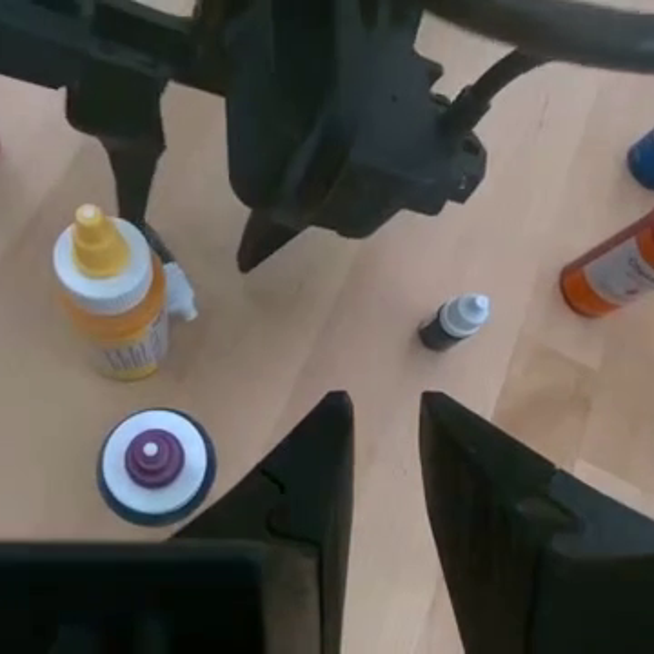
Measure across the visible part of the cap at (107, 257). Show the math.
Physical size ≈ 2.7 cm
Edges: (76, 302), (131, 225)
Size in pixels = √((131 - 76)² + (302 - 225)²) = 95 px
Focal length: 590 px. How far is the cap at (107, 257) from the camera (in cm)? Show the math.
Depth = focal length × physical size / size in pixels = 590 × 2.7 / 95 = 16.8 cm
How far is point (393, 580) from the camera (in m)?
0.250
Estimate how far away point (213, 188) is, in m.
0.288
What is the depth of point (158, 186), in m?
0.282
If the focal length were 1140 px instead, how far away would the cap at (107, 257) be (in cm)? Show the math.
Depth = focal length × physical size / size in pixels = 1140 × 2.7 / 95 = 32.4 cm
